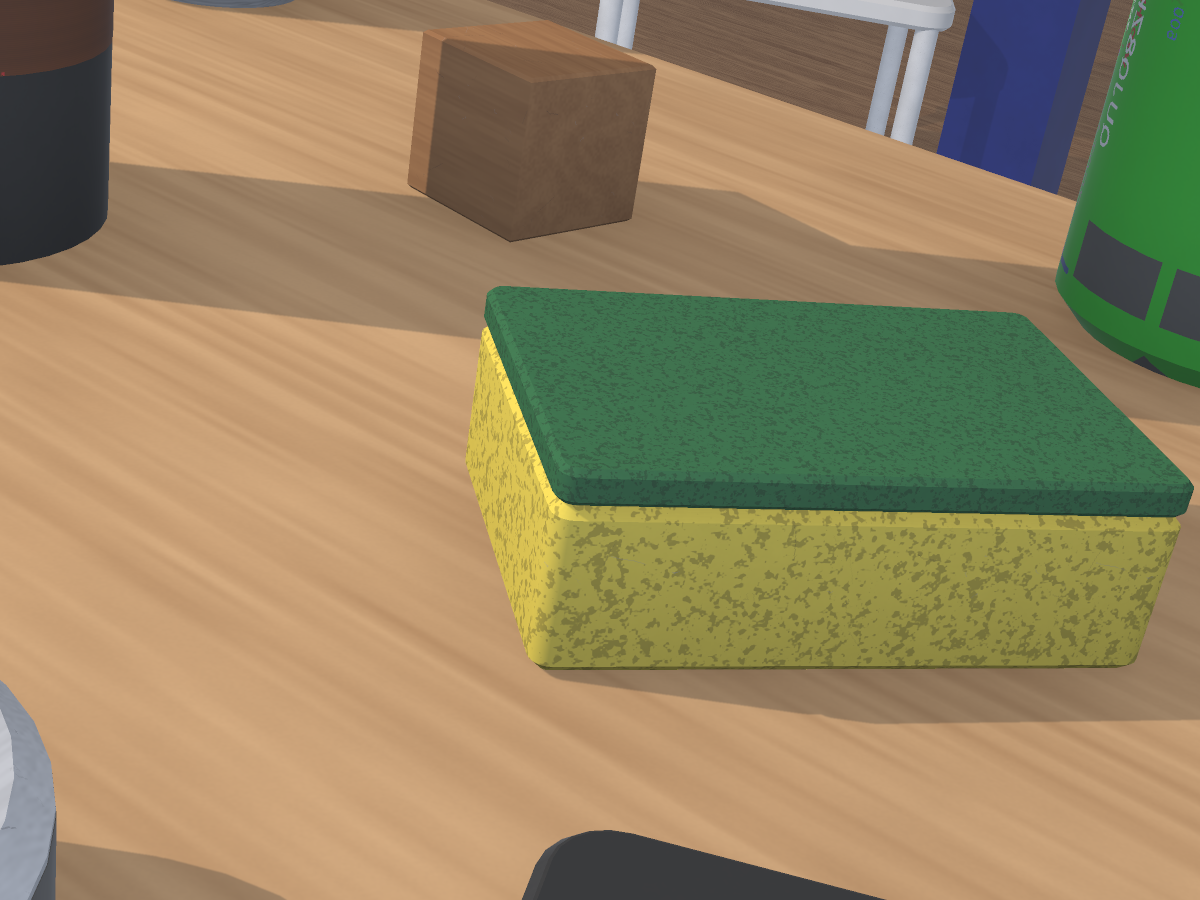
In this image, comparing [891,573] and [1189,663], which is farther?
[1189,663]

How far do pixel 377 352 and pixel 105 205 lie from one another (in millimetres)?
82

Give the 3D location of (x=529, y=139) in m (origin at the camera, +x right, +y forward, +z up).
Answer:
(-0.016, 0.417, 0.071)

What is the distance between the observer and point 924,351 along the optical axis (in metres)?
0.314

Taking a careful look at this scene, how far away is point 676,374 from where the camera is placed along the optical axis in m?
0.290

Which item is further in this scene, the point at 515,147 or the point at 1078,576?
the point at 515,147

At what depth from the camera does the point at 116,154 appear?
441mm

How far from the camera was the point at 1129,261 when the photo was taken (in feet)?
1.340

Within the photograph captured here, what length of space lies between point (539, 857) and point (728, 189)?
28.3cm

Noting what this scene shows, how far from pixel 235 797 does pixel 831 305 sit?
0.475 ft

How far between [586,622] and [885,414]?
60 millimetres

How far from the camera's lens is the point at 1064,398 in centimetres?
30.5

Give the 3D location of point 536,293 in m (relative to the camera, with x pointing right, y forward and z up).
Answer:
(-0.011, 0.311, 0.027)

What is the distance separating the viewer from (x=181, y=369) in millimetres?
344

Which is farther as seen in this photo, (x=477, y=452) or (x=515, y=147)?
(x=515, y=147)

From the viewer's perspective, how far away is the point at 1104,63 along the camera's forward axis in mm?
4067

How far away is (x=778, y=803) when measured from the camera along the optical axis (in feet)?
0.830
